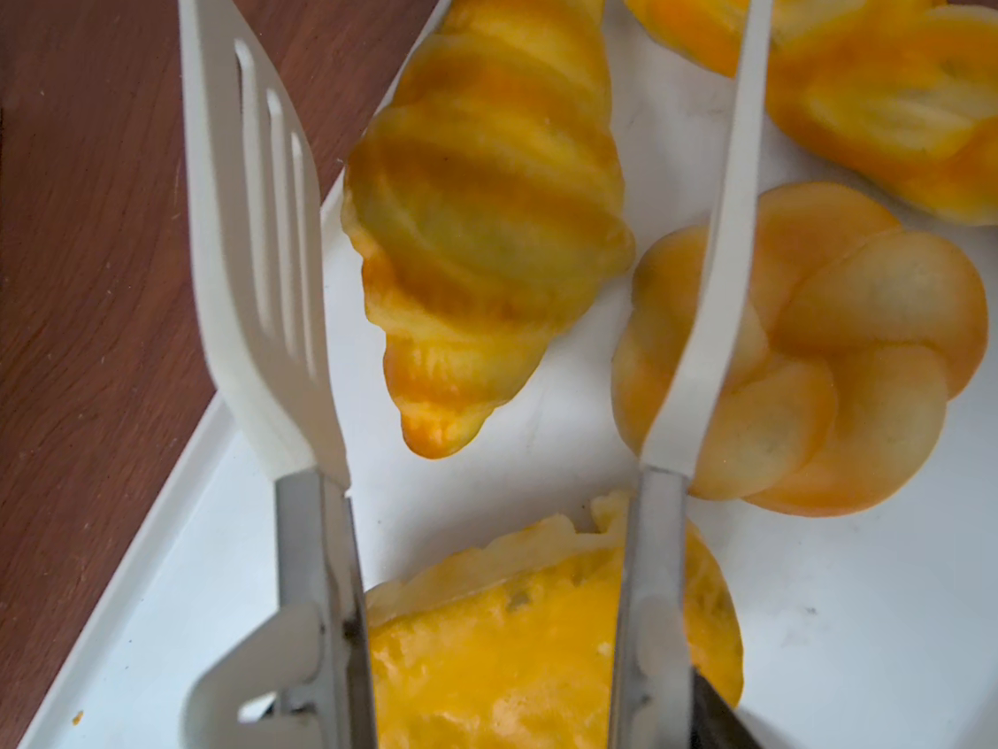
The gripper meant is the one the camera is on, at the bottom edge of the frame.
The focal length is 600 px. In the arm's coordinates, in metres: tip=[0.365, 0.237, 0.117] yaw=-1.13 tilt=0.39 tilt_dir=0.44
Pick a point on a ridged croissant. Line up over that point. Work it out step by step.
Ridged croissant: at (485, 175)
Spot straight below the gripper: (504, 560)
Error right in the picture ≈ -0.005 m
Error up in the picture ≈ 0.092 m
Picture right, in the arm's axes = (cos(yaw), sin(yaw)) = (cos(-1.13), sin(-1.13)) = (0.427, -0.904)
Picture up, in the arm's axes = (-sin(yaw), cos(yaw)) = (0.904, 0.427)
Move = error right × picture right + error up × picture up = -0.005 × (0.427, -0.904) + 0.092 × (0.904, 0.427) = (0.081, 0.044) m
New position = tip + move = (0.365, 0.237) + (0.081, 0.044) = (0.446, 0.281) m
Distance to move = √(0.081² + 0.044²) = 0.092 m
Lined up before moving (within 0.02 m)? 0.092 ≥ 0.02, so no
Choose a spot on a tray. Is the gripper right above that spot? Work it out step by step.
Tray: at (927, 611)
Spot straight below the gripper: (504, 560)
Error right in the picture ≈ 0.140 m
Error up in the picture ≈ -0.029 m
Picture right, in the arm's axes = (cos(yaw), sin(yaw)) = (cos(-1.13), sin(-1.13)) = (0.427, -0.904)
Picture up, in the arm's axes = (-sin(yaw), cos(yaw)) = (0.904, 0.427)
Move = error right × picture right + error up × picture up = 0.140 × (0.427, -0.904) + (-0.029) × (0.904, 0.427) = (0.034, -0.139) m
New position = tip + move = (0.365, 0.237) + (0.034, -0.139) = (0.399, 0.098) m
Distance to move = √(0.034² + (-0.139)²) = 0.143 m
Lined up (within 0.02 m)? 0.143 ≥ 0.02, so no
